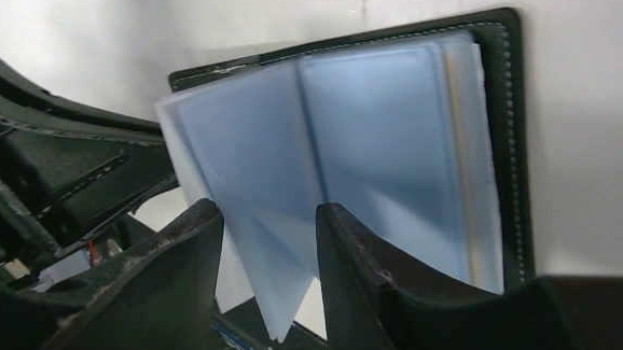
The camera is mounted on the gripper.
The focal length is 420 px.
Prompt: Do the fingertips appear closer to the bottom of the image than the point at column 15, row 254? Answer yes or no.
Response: no

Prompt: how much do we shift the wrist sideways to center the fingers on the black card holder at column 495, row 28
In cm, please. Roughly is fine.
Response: 6cm to the right

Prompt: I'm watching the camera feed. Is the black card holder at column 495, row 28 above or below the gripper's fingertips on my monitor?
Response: above

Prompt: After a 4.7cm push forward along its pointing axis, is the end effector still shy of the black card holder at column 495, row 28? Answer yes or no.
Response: no

